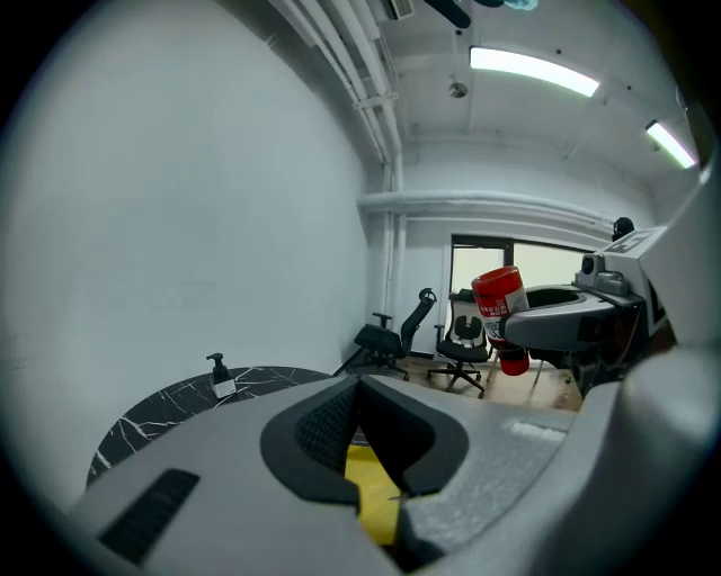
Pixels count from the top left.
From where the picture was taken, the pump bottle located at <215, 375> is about 0.40 m away.
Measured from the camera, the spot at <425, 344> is 2.17 m away.
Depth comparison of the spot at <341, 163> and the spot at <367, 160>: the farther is the spot at <367, 160>.
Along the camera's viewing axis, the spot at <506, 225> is 1.77 m out.
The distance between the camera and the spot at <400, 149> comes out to 1.70 m.
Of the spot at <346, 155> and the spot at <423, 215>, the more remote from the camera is the spot at <423, 215>.
